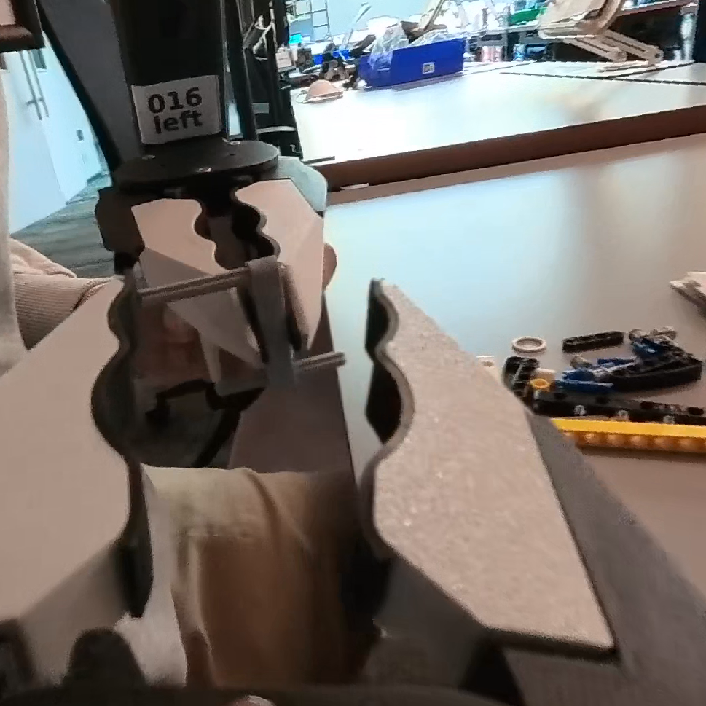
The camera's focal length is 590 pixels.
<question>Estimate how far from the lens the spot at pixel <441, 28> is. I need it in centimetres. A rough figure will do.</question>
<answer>about 216 centimetres</answer>
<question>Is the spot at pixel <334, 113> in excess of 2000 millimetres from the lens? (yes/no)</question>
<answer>no</answer>
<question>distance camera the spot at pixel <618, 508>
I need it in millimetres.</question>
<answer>about 83 millimetres</answer>
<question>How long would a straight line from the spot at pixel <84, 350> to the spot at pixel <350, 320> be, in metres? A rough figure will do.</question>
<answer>about 0.30 metres</answer>
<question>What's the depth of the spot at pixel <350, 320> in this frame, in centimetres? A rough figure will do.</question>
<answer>about 39 centimetres</answer>
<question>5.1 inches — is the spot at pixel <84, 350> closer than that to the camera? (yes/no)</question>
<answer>yes</answer>
